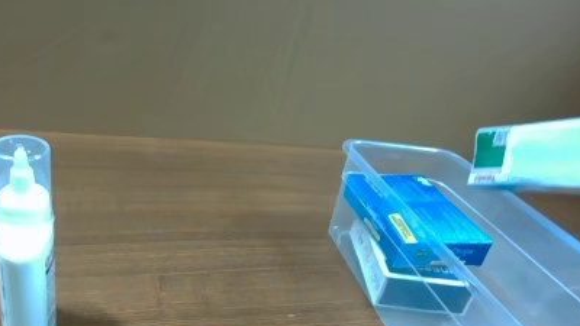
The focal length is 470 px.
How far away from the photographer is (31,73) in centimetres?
51.2

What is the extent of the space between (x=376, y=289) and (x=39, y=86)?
431mm

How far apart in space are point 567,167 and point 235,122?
0.388m

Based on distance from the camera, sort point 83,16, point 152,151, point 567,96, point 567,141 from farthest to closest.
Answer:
point 567,96
point 152,151
point 83,16
point 567,141

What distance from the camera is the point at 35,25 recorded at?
0.492 meters

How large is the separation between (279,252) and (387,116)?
0.353m

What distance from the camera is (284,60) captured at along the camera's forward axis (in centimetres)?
62.0

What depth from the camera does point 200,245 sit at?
421 mm

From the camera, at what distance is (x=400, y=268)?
0.372 metres

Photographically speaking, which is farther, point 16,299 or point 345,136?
point 345,136

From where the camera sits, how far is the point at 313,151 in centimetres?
69.0

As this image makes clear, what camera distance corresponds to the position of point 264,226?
18.88 inches

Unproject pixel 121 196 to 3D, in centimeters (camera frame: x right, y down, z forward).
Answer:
(-17.3, 3.4, 46.3)

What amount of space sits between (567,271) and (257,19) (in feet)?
1.348

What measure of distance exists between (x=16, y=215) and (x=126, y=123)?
380 millimetres

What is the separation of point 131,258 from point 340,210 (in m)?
0.209

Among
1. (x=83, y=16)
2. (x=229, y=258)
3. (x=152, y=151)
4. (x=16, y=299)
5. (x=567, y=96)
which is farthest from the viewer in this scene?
(x=567, y=96)

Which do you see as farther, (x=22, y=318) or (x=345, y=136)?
(x=345, y=136)

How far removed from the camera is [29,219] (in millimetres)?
221

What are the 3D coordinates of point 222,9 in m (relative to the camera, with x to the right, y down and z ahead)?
(-0.081, -0.181, 0.561)

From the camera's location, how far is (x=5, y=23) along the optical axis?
1.573 ft

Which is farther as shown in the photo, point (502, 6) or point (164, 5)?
point (502, 6)

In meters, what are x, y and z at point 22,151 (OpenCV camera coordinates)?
(-0.134, -0.006, 0.220)
